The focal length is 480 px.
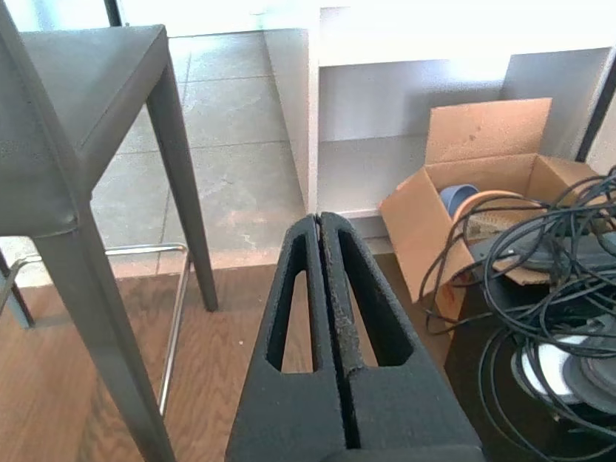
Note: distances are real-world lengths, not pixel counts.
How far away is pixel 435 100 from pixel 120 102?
38.18 inches

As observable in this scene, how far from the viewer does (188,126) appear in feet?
5.409

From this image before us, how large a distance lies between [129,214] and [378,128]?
2.303ft

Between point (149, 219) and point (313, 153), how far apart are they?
1.721 feet

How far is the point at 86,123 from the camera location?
400 mm

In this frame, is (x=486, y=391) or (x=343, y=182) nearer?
(x=486, y=391)

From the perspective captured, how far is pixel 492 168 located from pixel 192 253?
0.646 m

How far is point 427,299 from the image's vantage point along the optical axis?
792mm

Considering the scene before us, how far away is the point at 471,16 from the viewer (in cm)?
100.9

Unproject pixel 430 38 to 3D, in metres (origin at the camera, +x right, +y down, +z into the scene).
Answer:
(0.222, -0.352, 0.890)

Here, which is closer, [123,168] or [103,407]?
[103,407]

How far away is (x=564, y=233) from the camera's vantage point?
2.178 feet

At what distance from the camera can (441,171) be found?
3.294 feet

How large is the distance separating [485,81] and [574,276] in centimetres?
80.5

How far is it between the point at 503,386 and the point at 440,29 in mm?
677

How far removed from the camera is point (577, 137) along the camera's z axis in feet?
3.303

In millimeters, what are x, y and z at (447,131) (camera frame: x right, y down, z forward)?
(272, -196, 954)

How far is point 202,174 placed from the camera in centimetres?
140.3

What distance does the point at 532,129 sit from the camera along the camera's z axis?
0.965 meters

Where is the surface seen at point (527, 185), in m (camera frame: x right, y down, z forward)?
(0.469, -0.096, 1.044)

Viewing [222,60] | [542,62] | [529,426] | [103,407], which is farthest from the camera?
[222,60]

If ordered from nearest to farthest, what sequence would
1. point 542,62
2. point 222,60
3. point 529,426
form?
point 529,426 → point 542,62 → point 222,60

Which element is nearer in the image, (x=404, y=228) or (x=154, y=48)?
(x=154, y=48)
